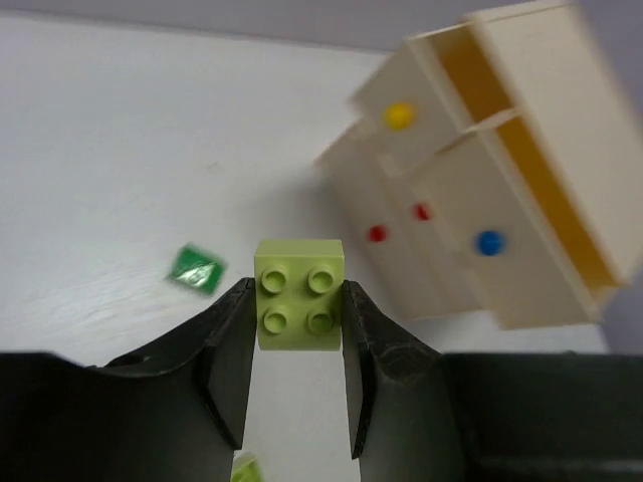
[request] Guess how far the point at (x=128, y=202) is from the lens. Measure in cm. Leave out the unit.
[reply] 36.9
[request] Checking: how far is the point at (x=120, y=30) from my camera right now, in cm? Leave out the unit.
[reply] 40.8
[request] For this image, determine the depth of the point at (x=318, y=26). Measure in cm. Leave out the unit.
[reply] 50.4
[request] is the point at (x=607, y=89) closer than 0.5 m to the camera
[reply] yes
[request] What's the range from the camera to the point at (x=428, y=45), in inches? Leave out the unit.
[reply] 10.7
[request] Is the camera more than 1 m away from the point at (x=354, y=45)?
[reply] no
